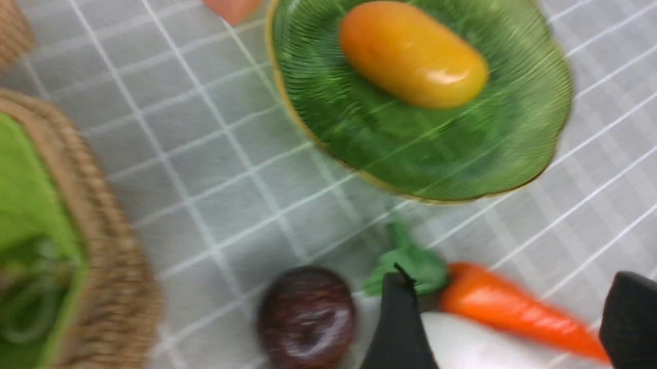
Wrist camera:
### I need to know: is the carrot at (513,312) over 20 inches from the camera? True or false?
False.

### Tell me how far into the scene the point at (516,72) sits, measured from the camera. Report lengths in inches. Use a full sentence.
The point at (516,72) sits 15.7 inches from the camera.

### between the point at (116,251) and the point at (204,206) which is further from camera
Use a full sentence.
Of the pair the point at (116,251) and the point at (204,206), the one farther out is the point at (204,206).

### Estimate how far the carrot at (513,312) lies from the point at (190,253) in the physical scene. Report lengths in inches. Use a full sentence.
distance from the point at (190,253) to the carrot at (513,312) is roughly 8.4 inches

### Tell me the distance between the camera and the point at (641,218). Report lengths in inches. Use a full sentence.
The camera's distance to the point at (641,218) comes out to 15.8 inches.

